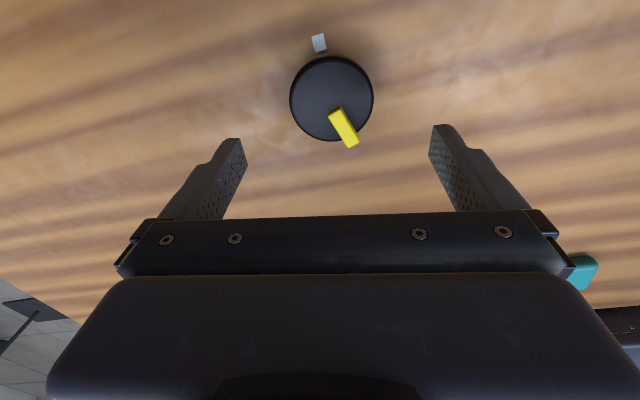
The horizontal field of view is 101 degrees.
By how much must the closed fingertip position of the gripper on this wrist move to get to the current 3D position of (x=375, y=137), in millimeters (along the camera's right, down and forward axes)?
(47, -30, 105)

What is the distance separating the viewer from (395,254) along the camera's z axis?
6.6cm

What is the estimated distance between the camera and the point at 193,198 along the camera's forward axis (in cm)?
11.5

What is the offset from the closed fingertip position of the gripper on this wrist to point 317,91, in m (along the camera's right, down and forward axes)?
(-0.010, -0.052, 0.046)

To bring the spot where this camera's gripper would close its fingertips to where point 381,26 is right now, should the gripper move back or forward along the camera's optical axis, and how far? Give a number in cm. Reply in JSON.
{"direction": "forward", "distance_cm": 4.6}

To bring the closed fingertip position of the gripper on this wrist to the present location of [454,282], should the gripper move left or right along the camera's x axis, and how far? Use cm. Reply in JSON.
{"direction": "right", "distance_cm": 2.1}

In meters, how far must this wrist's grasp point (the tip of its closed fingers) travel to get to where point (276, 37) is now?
0.12

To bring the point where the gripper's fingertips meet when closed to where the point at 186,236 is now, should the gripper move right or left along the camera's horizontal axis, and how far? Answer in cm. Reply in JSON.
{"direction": "left", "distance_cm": 4.8}

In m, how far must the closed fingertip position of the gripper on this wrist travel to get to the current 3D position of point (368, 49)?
0.11

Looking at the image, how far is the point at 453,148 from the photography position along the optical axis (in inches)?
5.00

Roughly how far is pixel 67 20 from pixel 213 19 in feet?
0.39

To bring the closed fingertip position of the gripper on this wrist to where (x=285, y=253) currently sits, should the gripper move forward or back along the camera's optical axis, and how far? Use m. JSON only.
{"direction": "back", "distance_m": 0.091}

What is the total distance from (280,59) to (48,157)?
29.3cm

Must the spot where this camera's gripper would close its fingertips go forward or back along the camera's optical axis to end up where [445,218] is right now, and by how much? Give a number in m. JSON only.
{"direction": "back", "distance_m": 0.087}

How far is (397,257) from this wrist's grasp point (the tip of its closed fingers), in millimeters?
106

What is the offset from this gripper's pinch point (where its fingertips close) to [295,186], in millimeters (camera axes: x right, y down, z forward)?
(-37, 16, 149)

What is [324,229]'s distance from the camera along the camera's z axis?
0.247 ft

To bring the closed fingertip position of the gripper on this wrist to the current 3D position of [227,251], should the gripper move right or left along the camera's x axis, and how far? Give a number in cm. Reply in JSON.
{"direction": "left", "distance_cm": 3.3}

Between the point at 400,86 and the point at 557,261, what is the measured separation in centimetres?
20.8

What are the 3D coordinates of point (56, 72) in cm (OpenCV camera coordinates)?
(-23.8, -11.5, 24.2)
